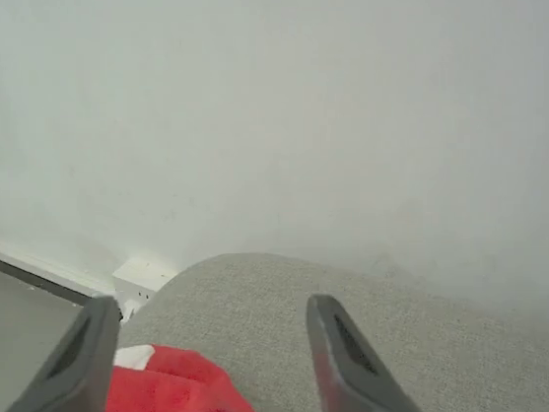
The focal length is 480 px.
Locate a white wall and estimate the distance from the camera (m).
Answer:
(292, 95), 0.483 m

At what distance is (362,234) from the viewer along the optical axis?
52.3 centimetres

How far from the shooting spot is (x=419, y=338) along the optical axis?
0.344 metres

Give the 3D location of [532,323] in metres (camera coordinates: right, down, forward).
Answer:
(0.253, 0.116, 0.479)

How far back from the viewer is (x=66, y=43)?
1.907 ft

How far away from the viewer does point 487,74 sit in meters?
0.398

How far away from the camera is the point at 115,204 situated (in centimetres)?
69.3

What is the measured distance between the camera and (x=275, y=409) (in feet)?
0.931

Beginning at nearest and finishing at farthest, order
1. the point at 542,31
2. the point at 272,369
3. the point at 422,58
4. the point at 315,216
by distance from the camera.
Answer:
the point at 272,369 → the point at 542,31 → the point at 422,58 → the point at 315,216

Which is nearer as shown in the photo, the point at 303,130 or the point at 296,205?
the point at 303,130

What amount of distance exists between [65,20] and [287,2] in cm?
28.1

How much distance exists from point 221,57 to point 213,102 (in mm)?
49

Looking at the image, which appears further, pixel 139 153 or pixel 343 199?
pixel 139 153

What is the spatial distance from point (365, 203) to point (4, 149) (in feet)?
1.941

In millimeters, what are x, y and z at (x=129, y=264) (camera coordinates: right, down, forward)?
(-233, 94, 756)

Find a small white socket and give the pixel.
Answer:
(140, 275)

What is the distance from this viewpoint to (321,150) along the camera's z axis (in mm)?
497

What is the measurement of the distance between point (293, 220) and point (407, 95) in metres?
0.187

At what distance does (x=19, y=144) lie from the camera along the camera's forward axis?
73.1 centimetres
